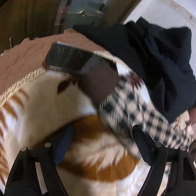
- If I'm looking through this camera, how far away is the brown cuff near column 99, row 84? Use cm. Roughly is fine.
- About 17 centimetres.
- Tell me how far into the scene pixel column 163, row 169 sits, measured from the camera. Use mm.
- About 39 millimetres.
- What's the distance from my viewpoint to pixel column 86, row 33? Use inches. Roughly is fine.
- About 9 inches.
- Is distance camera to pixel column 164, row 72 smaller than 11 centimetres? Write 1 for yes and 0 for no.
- 0
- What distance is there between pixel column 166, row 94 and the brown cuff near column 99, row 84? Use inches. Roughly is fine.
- About 7 inches.
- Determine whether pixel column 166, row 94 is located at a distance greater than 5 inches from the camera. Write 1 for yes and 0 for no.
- 1
